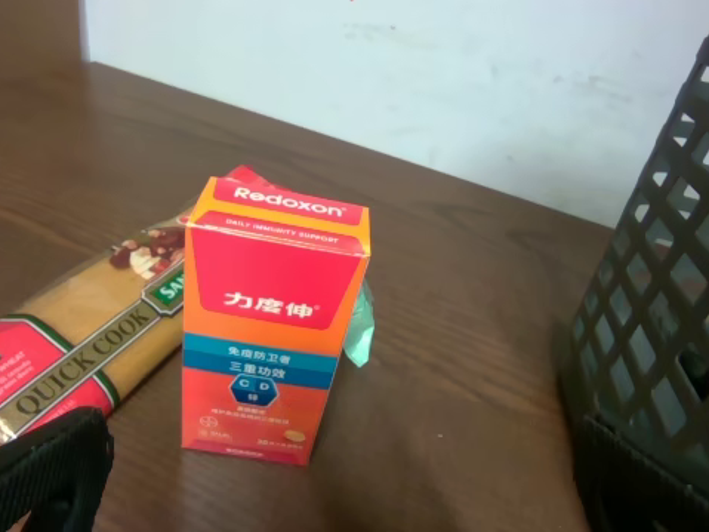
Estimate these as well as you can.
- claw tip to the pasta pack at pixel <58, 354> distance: 210 mm
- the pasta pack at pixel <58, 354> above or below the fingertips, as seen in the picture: above
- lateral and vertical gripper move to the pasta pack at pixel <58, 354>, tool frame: left: 146 mm, then down: 77 mm
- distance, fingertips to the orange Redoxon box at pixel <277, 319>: 105 mm
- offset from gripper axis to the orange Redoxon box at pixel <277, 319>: left: 26 mm, then down: 34 mm
